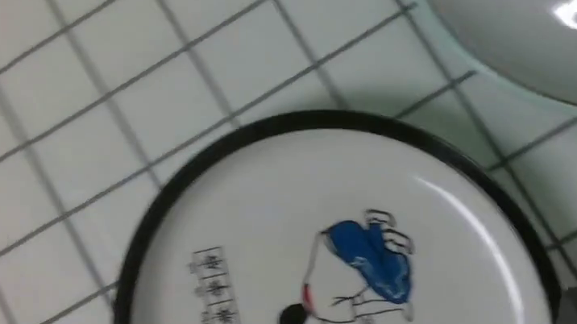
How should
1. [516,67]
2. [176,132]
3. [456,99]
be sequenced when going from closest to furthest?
[516,67] < [456,99] < [176,132]

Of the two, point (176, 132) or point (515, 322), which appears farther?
point (176, 132)

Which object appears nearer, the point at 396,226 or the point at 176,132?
the point at 396,226

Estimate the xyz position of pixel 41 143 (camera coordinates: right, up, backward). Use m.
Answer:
(-0.117, 0.009, -0.356)

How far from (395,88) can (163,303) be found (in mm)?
140

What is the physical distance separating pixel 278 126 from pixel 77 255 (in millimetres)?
118

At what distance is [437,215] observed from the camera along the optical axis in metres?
0.30

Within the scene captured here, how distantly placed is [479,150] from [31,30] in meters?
0.22

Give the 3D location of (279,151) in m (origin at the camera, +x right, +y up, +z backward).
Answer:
(-0.004, 0.005, -0.315)

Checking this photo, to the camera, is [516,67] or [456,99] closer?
[516,67]

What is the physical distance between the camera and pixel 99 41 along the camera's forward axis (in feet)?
1.16

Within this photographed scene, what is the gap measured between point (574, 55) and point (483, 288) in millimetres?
104

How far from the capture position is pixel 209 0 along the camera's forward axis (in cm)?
34.3

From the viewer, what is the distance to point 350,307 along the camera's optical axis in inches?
12.30

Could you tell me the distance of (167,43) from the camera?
346 millimetres

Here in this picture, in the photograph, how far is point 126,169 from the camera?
34.6 cm

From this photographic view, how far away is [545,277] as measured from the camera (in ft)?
0.92

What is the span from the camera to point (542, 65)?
0.969 ft

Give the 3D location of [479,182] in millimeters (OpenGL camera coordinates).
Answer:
(77, -8, -288)

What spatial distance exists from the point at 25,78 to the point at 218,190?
0.12 meters

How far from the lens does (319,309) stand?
12.41 inches

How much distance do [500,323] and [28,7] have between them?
26.4 cm

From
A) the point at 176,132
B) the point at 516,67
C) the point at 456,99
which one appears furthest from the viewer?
the point at 176,132
